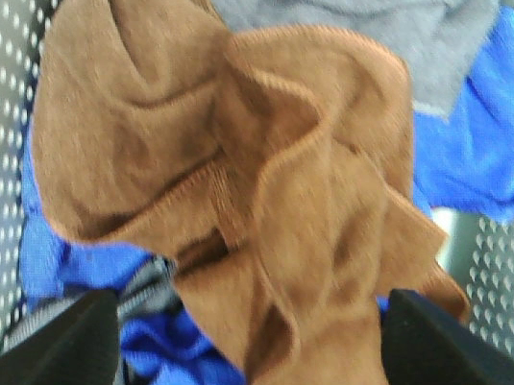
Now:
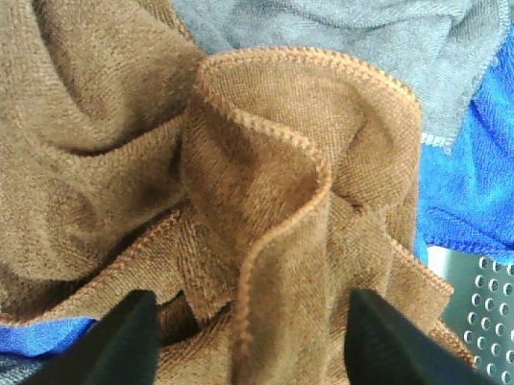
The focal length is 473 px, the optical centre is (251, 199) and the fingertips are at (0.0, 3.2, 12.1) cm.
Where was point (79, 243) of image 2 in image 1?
[136, 180]
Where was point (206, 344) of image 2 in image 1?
[234, 263]
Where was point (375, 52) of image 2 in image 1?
[377, 34]
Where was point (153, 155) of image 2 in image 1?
[193, 110]
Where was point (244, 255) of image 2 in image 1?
[260, 172]
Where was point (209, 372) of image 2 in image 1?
[237, 288]
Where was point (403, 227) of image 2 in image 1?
[401, 178]
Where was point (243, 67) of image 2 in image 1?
[263, 42]
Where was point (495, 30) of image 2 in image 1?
[485, 14]
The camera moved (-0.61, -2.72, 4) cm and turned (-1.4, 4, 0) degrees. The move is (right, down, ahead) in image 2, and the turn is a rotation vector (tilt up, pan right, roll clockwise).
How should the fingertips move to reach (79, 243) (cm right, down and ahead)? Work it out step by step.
In image 1: (136, 180)
Lens distortion: small
With the camera's turn undone = (136, 180) rotated by (1.4, -4, 0) degrees = (100, 168)
Shift in y = 168 - 243 = -75 px
Pixels from centre = 168 - 199 = -31 px
Depth = (focal length * move down - pixels from centre * move ahead) / shift = (473 * (-2.72) - (-31) * 4) / (-75) = (-1286.56 - (-124)) / (-75) = -1162.56 / (-75) = 15.5 cm
Right of the camera = (x - centre x) * depth / focal length = (79 - 251) * 15.5 / 473 = -5.6 cm
Down from the camera = (y - centre y) * depth / focal length = (243 - 199) * 15.5 / 473 = 1.4 cm
From the fingertips = (right, down, depth) - fingertips = (-5.6, 1.4, 15.5) - (0.0, 3.2, 12.1) = (-5.6, -1.8, 3.4) cm
Would the fingertips close on that exact spot? no
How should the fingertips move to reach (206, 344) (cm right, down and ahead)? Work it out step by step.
In image 1: (234, 263)
Lens distortion: small
With the camera's turn undone = (234, 263) rotated by (1.4, -4, 0) degrees = (201, 252)
Shift in y = 252 - 344 = -92 px
Pixels from centre = 252 - 199 = 53 px
Depth = (focal length * move down - pixels from centre * move ahead) / shift = (473 * (-2.72) - 53 * 4) / (-92) = (-1286.56 - 212) / (-92) = -1498.56 / (-92) = 16.3 cm
Right of the camera = (x - centre x) * depth / focal length = (206 - 251) * 16.3 / 473 = -1.6 cm
Down from the camera = (y - centre y) * depth / focal length = (344 - 199) * 16.3 / 473 = 5.0 cm
From the fingertips = (right, down, depth) - fingertips = (-1.6, 5.0, 16.3) - (0.0, 3.2, 12.1) = (-1.6, 1.8, 4.2) cm
Would the fingertips close on that exact spot? no
